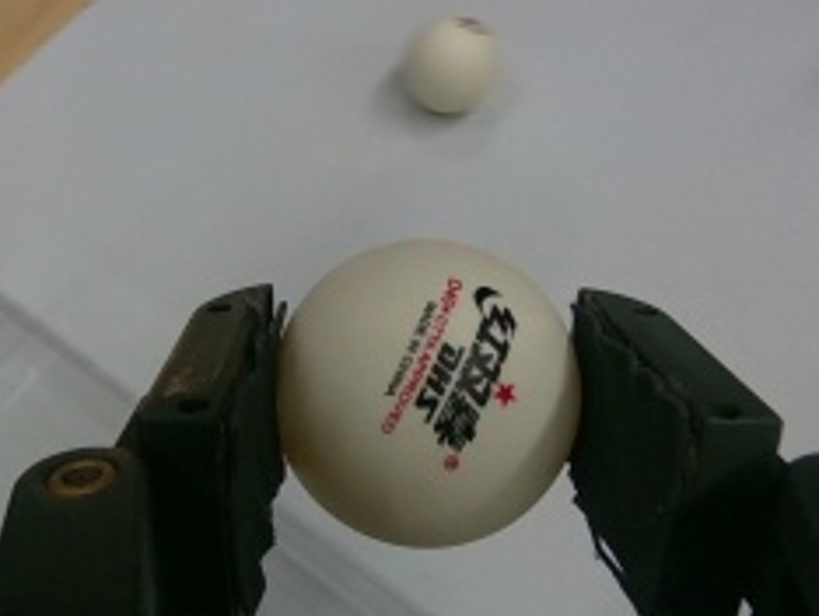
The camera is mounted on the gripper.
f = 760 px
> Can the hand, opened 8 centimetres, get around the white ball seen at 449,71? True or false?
True.
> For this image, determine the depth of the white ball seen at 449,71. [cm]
~31 centimetres.
